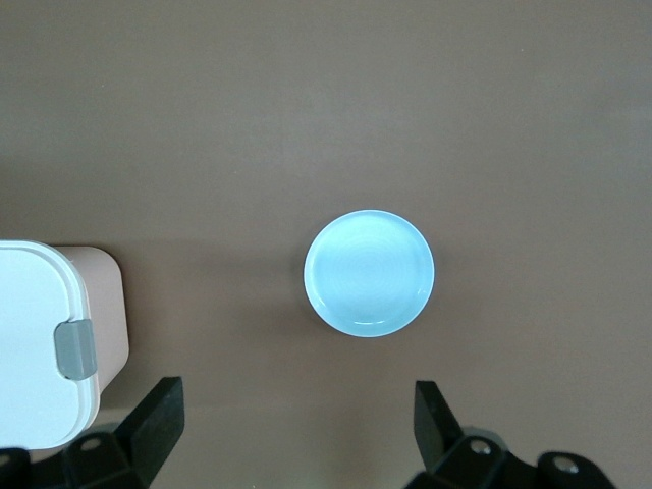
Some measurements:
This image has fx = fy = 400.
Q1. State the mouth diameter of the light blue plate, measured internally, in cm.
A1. 17

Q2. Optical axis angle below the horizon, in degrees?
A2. 82

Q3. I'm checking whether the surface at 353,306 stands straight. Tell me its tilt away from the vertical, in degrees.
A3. 87

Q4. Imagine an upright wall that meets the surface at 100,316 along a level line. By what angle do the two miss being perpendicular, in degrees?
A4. 77

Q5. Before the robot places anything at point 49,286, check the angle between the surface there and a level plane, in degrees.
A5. 4

